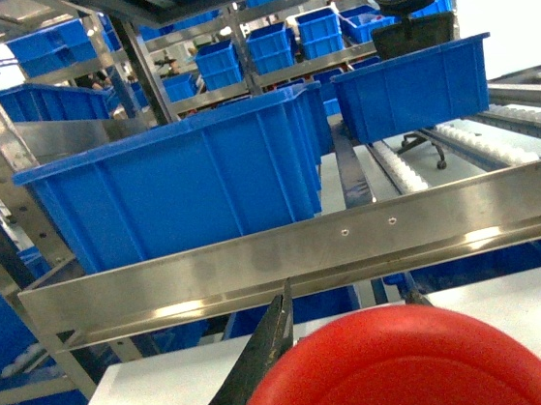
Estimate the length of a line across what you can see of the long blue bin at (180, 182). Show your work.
Real size ≈ 14.5 cm
Endpoints: (164, 126), (198, 246)
Size in pixels = √((198 - 164)² + (246 - 126)²) = 125 px
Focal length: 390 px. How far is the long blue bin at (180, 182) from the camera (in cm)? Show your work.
Distance from the camera = focal length × real size / size in pixels = 390 × 14.5 / 125 = 45.2 cm
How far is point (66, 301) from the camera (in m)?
0.499
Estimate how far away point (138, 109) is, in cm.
111.2
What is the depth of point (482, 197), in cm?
45.1
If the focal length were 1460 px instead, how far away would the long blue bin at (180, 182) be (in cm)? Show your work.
Distance from the camera = focal length × real size / size in pixels = 1460 × 14.5 / 125 = 169.4 cm
